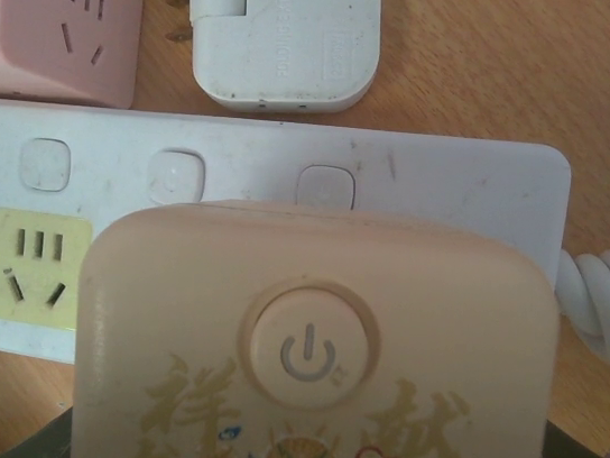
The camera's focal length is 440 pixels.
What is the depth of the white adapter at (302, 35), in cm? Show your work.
True size: about 5.6 cm
Edges: (192, 35), (380, 35)
Size in pixels = 380 - 192 = 188 px
Depth = focal length * true size / size in pixels = 440 * 5.6 / 188 = 13.1 cm
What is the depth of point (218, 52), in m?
0.130
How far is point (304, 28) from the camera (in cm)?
12.7
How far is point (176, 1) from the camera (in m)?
0.150
